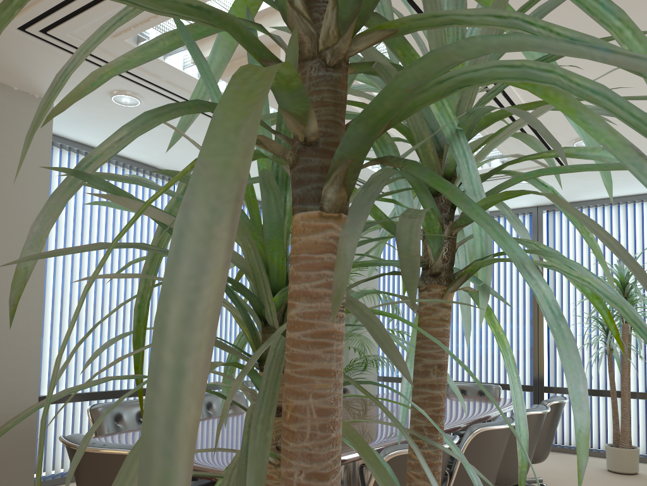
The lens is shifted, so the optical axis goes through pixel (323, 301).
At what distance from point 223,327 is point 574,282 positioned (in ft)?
20.1

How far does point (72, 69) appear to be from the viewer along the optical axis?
2.00ft

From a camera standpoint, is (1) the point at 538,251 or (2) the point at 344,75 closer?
(2) the point at 344,75

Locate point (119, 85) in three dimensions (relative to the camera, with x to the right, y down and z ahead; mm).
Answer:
(-1424, -1507, 3883)

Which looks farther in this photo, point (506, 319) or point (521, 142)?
point (506, 319)

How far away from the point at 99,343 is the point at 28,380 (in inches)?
54.2

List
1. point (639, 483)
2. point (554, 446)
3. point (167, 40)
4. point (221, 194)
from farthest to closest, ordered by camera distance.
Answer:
point (554, 446), point (639, 483), point (167, 40), point (221, 194)

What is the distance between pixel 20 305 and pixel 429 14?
165 inches

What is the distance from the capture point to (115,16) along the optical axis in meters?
0.57

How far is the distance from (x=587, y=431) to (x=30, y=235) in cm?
57

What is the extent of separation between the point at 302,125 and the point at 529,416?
372 cm

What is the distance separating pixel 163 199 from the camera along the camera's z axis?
5950 mm

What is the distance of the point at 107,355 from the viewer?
17.8ft

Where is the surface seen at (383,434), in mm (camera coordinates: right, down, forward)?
(360, 786, 3321)

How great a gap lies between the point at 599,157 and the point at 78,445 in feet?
7.54

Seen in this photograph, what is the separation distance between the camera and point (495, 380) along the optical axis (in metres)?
7.33

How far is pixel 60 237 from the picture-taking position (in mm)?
5004

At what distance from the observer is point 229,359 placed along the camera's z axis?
2.53 feet

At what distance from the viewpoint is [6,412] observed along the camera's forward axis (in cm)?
386

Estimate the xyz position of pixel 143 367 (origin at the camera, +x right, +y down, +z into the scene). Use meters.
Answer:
(-1.86, 0.67, 5.76)

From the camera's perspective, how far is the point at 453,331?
7.72 m

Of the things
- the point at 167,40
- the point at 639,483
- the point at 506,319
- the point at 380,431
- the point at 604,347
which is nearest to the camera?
the point at 167,40

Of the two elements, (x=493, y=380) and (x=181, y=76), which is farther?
(x=493, y=380)
